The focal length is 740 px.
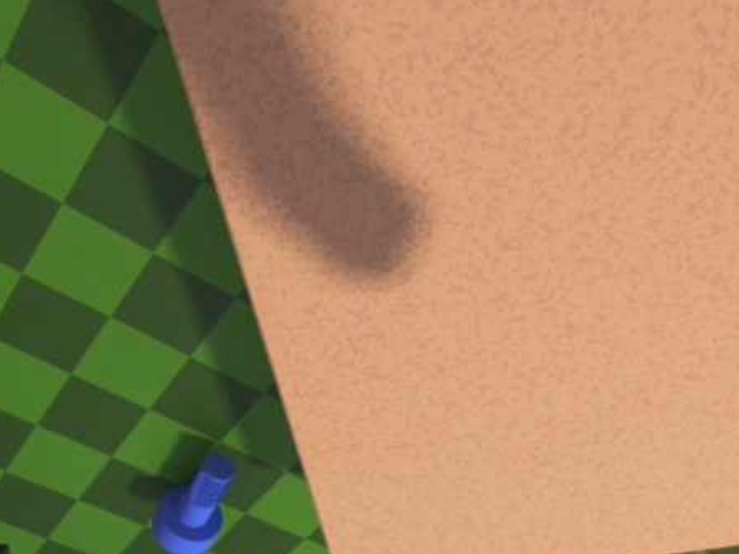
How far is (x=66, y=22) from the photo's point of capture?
0.554 ft

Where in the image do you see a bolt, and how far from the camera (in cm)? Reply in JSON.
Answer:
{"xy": [192, 510], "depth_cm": 24.0}

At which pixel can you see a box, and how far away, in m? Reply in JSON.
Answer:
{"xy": [535, 223], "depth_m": 0.152}

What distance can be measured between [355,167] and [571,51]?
4.3 cm

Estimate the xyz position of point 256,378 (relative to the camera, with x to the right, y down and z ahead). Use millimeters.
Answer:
(-36, 32, 233)

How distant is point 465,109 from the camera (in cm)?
13.8

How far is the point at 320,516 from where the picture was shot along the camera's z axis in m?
0.199

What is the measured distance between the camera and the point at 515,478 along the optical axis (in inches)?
7.69

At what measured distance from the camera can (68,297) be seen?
210 mm

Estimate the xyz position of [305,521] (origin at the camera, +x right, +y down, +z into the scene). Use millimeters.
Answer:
(-24, 92, 274)

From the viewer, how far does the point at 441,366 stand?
0.563 feet

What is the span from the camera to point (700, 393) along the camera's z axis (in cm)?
18.3

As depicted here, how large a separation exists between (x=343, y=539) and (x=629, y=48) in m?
0.144

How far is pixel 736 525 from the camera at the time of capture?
213 mm
